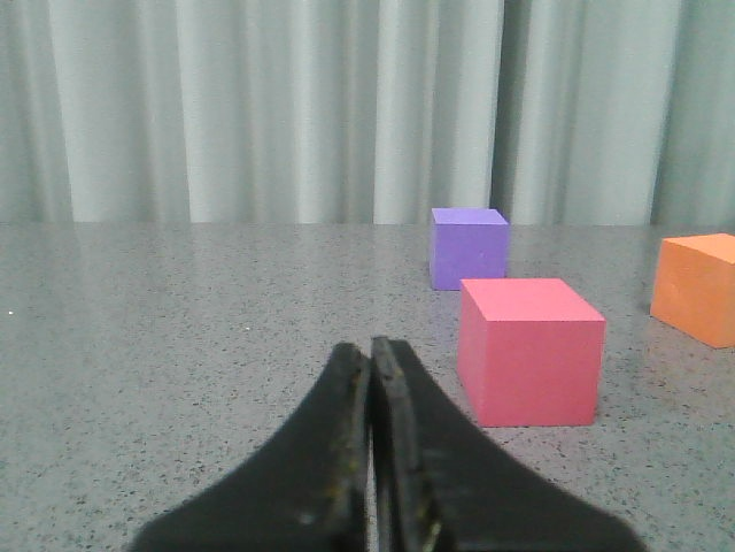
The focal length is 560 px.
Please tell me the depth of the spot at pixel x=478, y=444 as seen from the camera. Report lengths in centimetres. Maybe 8 cm.
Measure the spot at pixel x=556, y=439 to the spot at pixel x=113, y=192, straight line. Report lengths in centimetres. Roughly 61 cm.
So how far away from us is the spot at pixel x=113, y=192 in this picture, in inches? 28 in from the camera.
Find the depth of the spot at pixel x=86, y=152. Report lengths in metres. Somewhere near 0.68 m.
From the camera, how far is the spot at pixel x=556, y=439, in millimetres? It's 286 mm away.
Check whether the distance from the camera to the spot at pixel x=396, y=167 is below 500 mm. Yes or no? no
